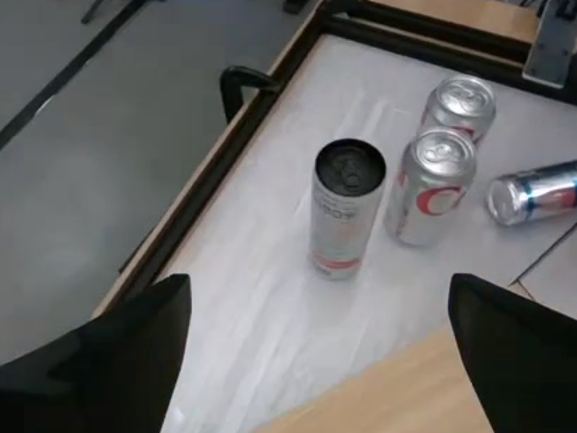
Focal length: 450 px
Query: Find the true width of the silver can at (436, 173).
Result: Looks like 5.6 cm.
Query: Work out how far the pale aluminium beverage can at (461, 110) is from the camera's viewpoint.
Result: Maybe 41.6 cm.
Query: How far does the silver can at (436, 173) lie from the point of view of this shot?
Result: About 38.0 cm from the camera.
